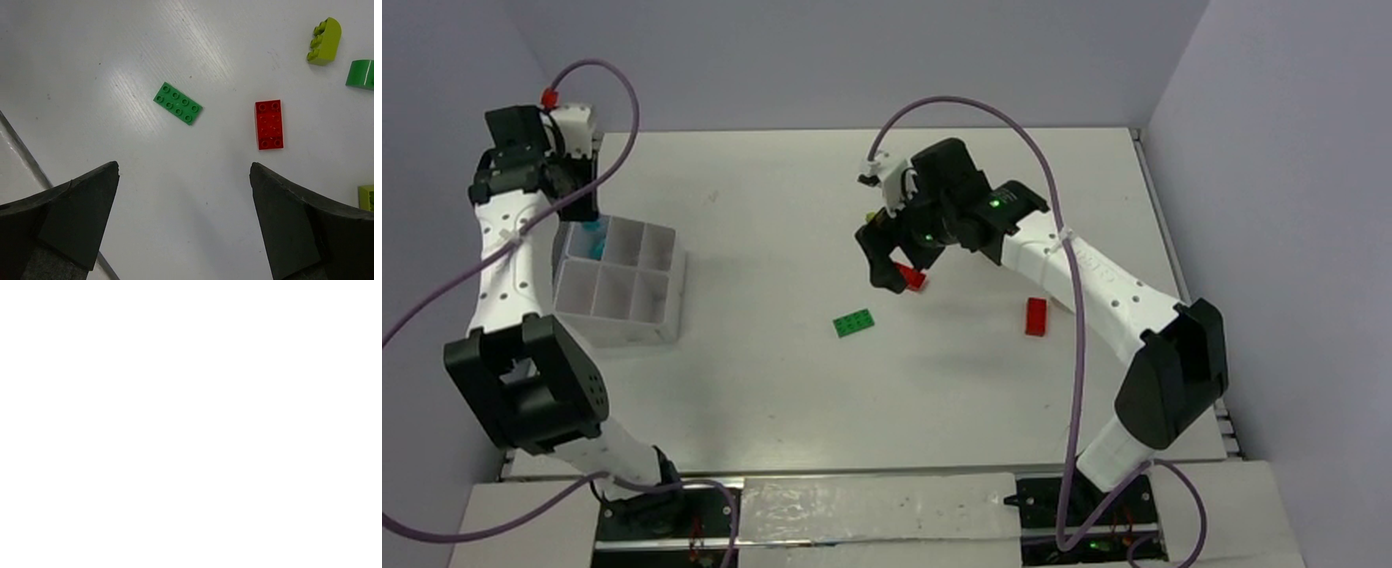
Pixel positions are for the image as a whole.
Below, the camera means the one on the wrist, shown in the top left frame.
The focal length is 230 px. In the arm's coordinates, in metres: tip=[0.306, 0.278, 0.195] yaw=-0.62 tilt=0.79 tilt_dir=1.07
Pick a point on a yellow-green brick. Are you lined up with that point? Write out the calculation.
Yellow-green brick: at (323, 41)
Where the gripper would land if lowered straight down: (205, 140)
Offset right in the picture ≈ 0.142 m
Offset up in the picture ≈ 0.123 m
Picture right, in the arm's axes = (cos(yaw), sin(yaw)) = (cos(-0.62), sin(-0.62)) = (0.814, -0.581)
Picture up, in the arm's axes = (-sin(yaw), cos(yaw)) = (0.581, 0.814)
Move = offset right × picture right + offset up × picture up = 0.142 × (0.814, -0.581) + 0.123 × (0.581, 0.814) = (0.187, 0.018) m
Goal = tip + move = (0.306, 0.278) + (0.187, 0.018) = (0.493, 0.296) m
Length of the move = √(0.187² + 0.018²) = 0.188 m
Lined up (within 0.02 m)? 0.188 ≥ 0.02, so no
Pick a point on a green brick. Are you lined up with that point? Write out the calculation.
Green brick: at (362, 73)
Where the gripper would land if lowered straight down: (205, 140)
Offset right in the picture ≈ 0.195 m
Offset up in the picture ≈ 0.088 m
Picture right, in the arm's axes = (cos(yaw), sin(yaw)) = (cos(-0.62), sin(-0.62)) = (0.814, -0.581)
Picture up, in the arm's axes = (-sin(yaw), cos(yaw)) = (0.581, 0.814)
Move = offset right × picture right + offset up × picture up = 0.195 × (0.814, -0.581) + 0.088 × (0.581, 0.814) = (0.210, -0.042) m
Goal = tip + move = (0.306, 0.278) + (0.210, -0.042) = (0.516, 0.236) m
Length of the move = √(0.210² + (-0.042)²) = 0.214 m
Lined up (within 0.02 m)? 0.214 ≥ 0.02, so no
